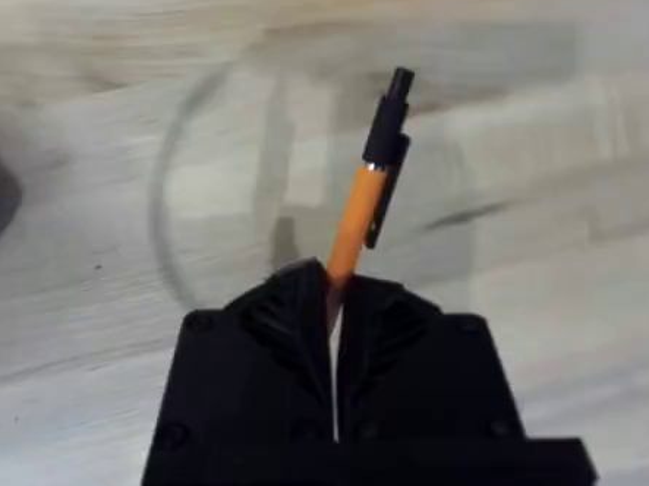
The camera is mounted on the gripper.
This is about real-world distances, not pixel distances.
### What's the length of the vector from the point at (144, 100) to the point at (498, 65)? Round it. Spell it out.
eighteen centimetres

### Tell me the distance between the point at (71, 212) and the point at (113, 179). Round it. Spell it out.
three centimetres

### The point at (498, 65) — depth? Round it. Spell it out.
twenty-eight centimetres

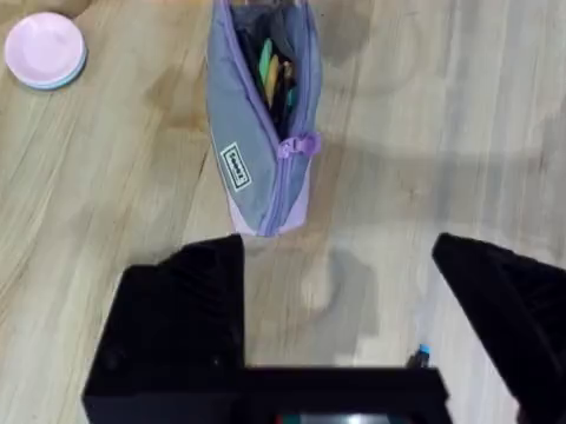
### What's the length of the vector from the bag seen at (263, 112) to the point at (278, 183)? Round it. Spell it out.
six centimetres

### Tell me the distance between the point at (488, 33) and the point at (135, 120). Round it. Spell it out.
thirty-nine centimetres

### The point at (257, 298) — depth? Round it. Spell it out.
forty-one centimetres

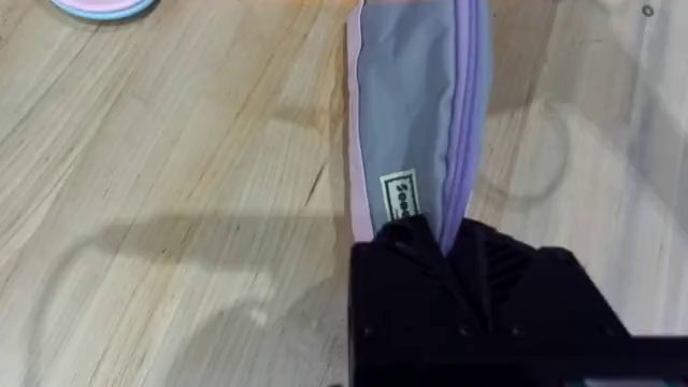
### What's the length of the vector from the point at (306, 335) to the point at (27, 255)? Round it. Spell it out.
seventeen centimetres

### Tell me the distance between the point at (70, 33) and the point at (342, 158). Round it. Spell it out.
nineteen centimetres

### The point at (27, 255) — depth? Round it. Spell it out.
twenty-two centimetres

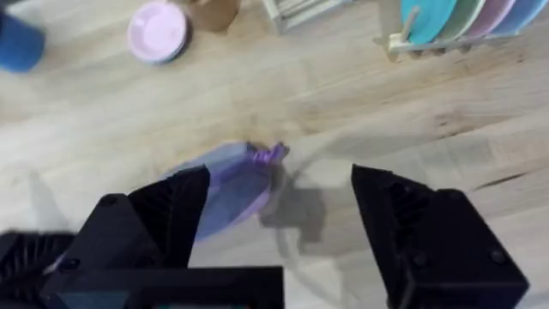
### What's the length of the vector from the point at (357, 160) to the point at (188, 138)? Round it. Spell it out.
twenty centimetres

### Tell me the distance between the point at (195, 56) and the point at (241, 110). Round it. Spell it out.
ten centimetres

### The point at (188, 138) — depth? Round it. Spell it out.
thirty-eight centimetres

